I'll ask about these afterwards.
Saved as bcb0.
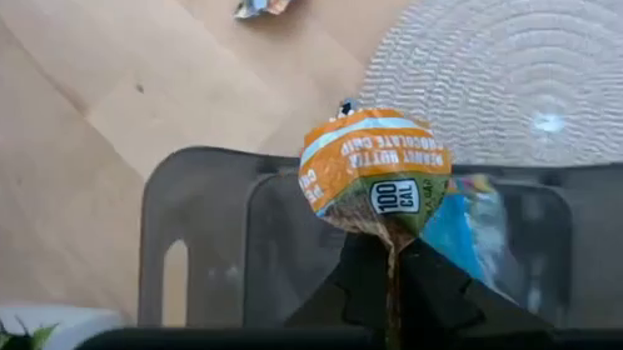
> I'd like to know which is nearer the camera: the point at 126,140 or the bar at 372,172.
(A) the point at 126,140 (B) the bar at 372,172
(B)
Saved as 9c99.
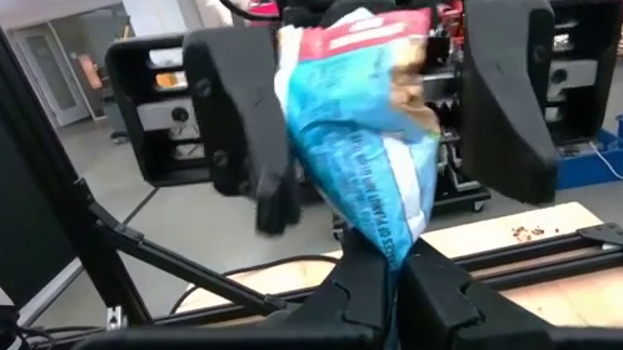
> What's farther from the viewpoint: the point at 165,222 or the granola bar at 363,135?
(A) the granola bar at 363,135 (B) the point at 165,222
(B)
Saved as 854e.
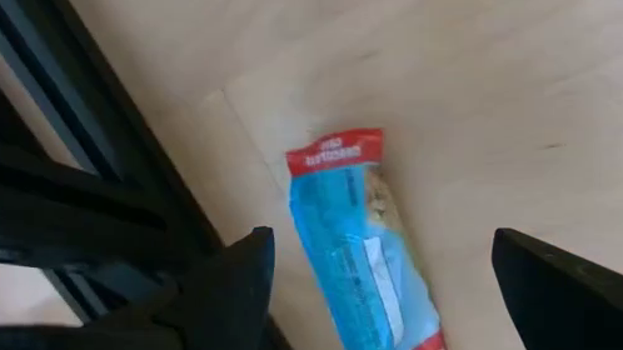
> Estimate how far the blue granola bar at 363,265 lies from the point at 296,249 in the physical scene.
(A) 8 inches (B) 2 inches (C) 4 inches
(B)
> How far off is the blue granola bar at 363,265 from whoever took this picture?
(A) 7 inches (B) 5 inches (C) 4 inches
(B)
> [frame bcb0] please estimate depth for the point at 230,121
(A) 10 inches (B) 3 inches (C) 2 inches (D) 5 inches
(A)
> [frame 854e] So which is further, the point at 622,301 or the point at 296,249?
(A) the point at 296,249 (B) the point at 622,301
(A)
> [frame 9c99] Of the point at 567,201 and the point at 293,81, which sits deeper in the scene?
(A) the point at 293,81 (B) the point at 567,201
(B)
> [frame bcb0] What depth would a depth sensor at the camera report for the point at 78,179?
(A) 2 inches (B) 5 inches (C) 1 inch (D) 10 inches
(D)
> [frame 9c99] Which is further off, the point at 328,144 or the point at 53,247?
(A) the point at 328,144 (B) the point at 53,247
(B)
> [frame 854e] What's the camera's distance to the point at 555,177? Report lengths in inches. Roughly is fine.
5 inches
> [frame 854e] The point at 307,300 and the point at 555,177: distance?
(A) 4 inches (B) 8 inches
(A)
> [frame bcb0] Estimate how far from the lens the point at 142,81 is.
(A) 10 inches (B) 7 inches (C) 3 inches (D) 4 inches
(A)
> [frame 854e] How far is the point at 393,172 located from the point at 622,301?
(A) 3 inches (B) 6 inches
(A)
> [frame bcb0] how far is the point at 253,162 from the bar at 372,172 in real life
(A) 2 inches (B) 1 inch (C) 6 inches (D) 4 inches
(C)
